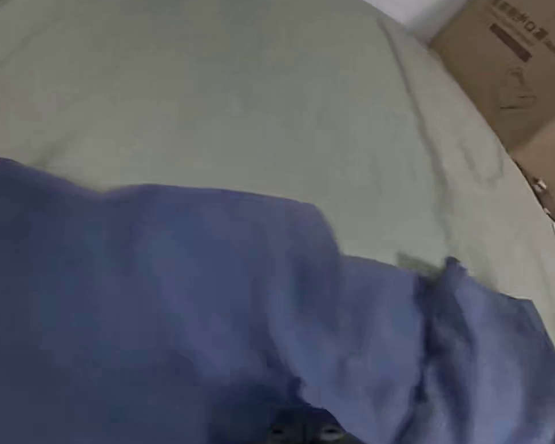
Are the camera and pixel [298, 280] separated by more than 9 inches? no
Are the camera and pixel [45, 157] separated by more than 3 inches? yes
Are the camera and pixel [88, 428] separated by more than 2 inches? yes
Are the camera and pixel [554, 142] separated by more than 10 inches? yes
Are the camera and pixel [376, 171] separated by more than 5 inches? yes
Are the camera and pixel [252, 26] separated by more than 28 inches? no
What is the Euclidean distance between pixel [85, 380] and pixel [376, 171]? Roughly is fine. 9 inches
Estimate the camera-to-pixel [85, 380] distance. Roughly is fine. 3 inches
